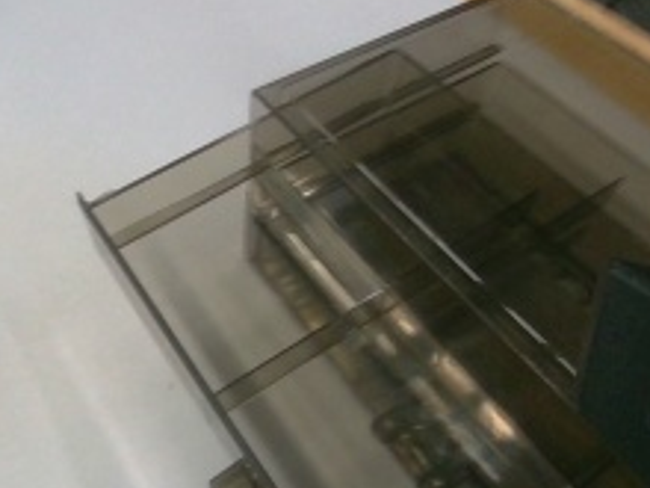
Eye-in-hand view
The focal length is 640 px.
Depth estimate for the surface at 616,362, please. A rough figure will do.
About 9cm.
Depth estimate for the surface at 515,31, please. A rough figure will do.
About 29cm.
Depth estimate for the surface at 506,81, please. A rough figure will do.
About 30cm.
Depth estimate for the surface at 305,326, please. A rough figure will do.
About 29cm.
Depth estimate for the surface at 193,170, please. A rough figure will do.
About 22cm.
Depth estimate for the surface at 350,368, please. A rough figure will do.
About 26cm.
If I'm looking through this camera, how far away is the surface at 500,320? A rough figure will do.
About 18cm.
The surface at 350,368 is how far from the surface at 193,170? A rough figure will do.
About 10cm.
